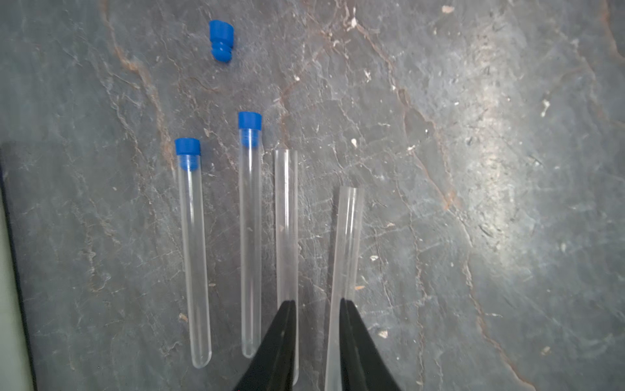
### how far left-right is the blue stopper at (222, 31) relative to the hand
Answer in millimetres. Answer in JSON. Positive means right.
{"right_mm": -64}

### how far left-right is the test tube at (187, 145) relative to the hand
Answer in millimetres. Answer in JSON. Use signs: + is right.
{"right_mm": -92}

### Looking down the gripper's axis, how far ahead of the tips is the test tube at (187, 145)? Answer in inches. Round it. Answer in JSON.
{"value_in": 4}

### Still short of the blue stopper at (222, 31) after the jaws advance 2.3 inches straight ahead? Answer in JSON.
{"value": true}

